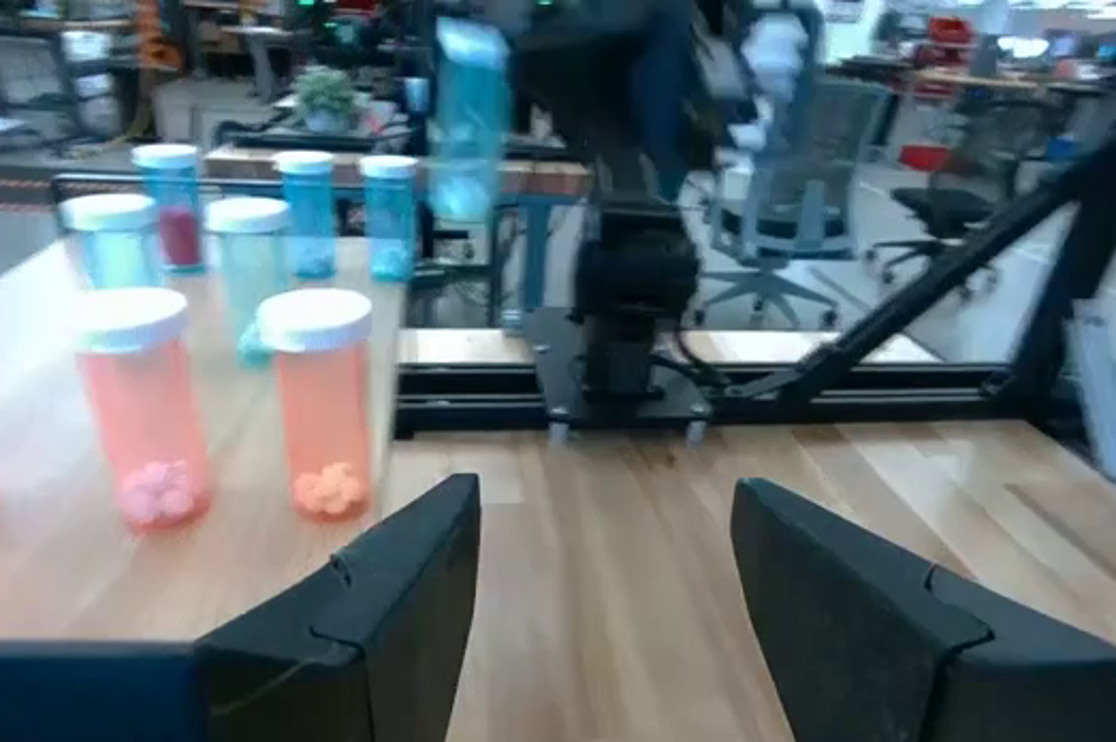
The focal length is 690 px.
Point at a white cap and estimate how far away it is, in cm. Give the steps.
Position in the image: (312, 318)
Opposite edges: (259, 323), (370, 316)
Size in pixels = sqrt((370 - 259)^2 + (323 - 316)^2) = 111 px
Real size ≈ 2.6 cm
Depth = focal length * real size / size in pixels = 690 * 2.6 / 111 = 16.2 cm
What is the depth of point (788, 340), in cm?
69.3
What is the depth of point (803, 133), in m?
0.29
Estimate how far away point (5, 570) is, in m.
0.17
